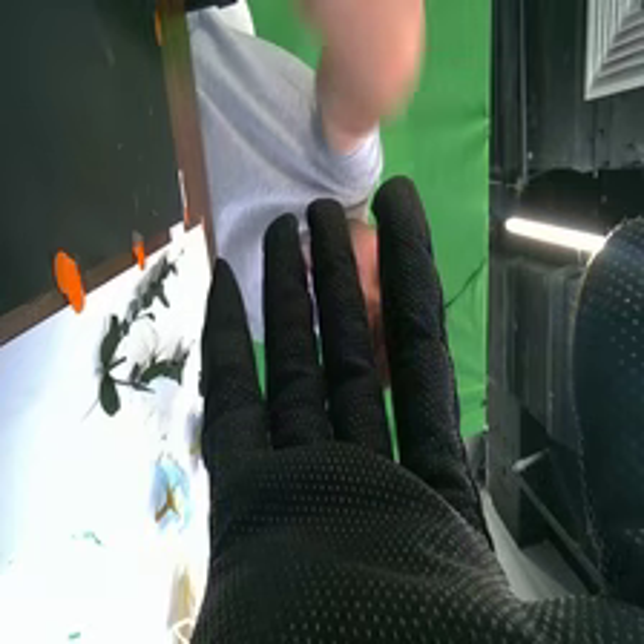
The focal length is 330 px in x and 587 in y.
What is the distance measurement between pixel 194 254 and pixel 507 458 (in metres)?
2.737

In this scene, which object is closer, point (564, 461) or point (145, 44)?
point (145, 44)

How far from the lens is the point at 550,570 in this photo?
246.5 centimetres

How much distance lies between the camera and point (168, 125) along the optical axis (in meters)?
0.344

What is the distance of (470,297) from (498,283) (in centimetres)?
106.2

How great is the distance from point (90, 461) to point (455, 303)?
1453 millimetres

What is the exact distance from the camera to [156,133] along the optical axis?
31.1 cm

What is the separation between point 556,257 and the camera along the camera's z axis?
1.918 meters

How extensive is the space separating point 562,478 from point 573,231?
0.975 m

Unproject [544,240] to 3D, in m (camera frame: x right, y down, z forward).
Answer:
(1.302, -0.266, 1.910)

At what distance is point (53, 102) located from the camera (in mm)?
176

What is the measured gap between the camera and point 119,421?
0.209m

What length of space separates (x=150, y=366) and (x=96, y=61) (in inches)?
4.99

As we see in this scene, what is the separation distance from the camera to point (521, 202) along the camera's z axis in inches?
85.06

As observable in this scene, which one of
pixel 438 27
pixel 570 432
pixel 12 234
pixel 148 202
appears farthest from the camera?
pixel 570 432

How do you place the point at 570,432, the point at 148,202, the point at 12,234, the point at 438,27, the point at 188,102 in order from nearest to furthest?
the point at 12,234 → the point at 148,202 → the point at 188,102 → the point at 438,27 → the point at 570,432

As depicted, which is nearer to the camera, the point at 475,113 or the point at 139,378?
the point at 139,378

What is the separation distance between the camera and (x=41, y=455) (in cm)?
14.9

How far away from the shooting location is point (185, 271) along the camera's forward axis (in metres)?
0.352

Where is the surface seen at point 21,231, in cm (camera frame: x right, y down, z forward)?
(-14.1, -2.3, 14.9)

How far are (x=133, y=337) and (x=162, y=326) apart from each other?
48mm

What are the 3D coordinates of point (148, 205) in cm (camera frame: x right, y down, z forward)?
(-15.3, -5.6, 28.0)

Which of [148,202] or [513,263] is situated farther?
[513,263]
